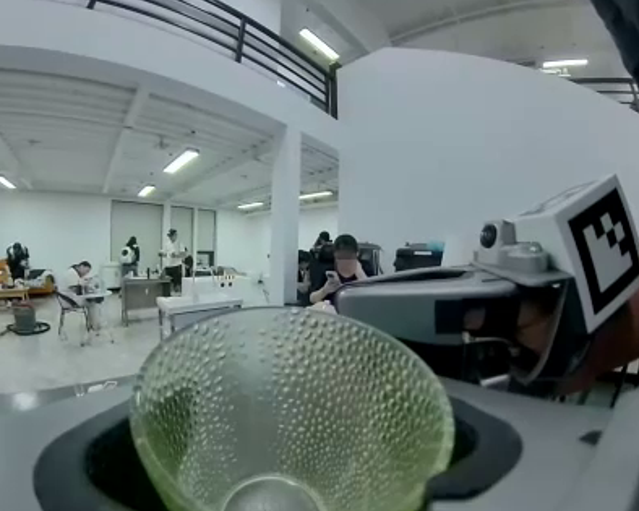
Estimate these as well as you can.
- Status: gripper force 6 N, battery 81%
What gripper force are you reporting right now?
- 6 N
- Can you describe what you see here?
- A translucent, pale green piece of bumpy glassware is right in front of the camera, with a black-and-white square marker on a device to the right and several people in a large white room behind.
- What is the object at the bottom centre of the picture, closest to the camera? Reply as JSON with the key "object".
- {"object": "translucent green glass bowl or cup with a bumpy surface"}
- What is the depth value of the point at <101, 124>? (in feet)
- 6.8 feet
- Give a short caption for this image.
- Bumpy green glassware in a white workshop
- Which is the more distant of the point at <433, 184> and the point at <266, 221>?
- The point at <266, 221>
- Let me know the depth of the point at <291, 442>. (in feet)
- 0.3 feet
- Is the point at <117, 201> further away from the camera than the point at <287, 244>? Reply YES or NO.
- YES
